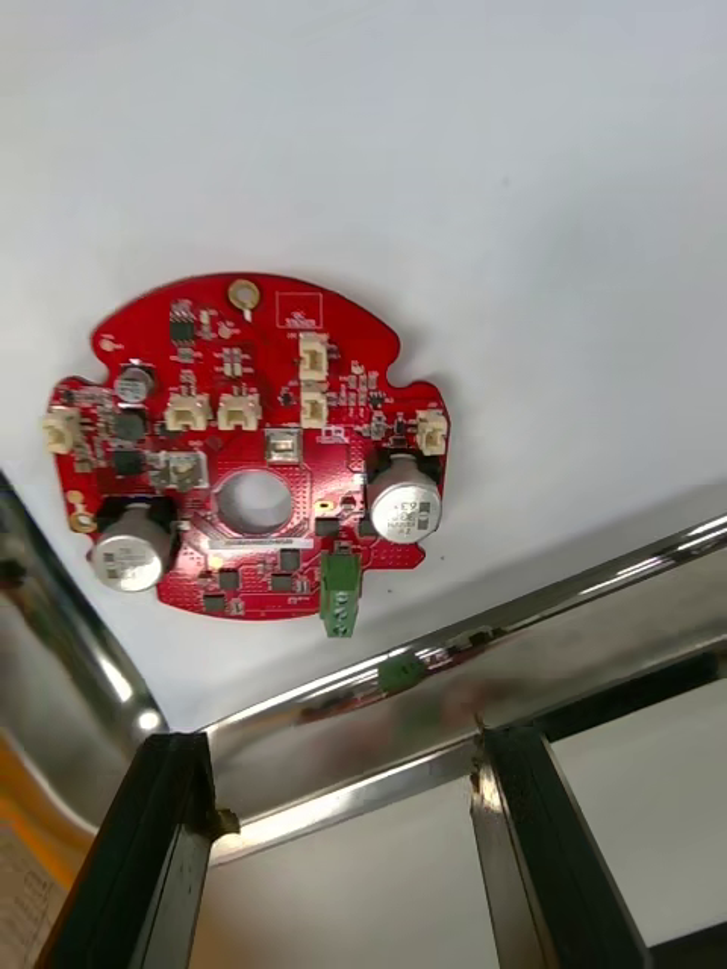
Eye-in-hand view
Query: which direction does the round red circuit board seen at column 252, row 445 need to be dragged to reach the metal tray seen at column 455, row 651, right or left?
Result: Right
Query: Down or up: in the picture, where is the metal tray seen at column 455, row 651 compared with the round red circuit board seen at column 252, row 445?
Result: Down
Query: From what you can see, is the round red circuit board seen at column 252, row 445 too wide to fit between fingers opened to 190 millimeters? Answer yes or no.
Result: No
